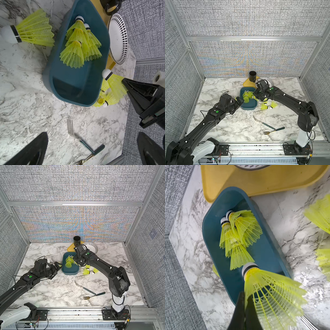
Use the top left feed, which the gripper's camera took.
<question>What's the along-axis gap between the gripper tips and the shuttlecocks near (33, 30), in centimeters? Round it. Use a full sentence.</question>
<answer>Along where the gripper points, the separation between its tips and the shuttlecocks near (33, 30) is 13 cm.</answer>
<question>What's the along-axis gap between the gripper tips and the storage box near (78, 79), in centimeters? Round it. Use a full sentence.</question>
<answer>Along where the gripper points, the separation between its tips and the storage box near (78, 79) is 21 cm.</answer>
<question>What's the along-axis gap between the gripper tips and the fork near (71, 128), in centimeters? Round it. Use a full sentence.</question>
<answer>Along where the gripper points, the separation between its tips and the fork near (71, 128) is 14 cm.</answer>
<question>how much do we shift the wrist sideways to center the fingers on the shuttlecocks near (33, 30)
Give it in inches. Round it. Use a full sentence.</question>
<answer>I need to move sideways to line up with the shuttlecocks near (33, 30), and the move is 4 in to the left.</answer>
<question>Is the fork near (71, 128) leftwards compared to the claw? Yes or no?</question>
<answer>yes</answer>
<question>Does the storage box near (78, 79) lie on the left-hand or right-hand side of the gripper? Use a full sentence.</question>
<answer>Relative to the gripper, the storage box near (78, 79) is on the left.</answer>
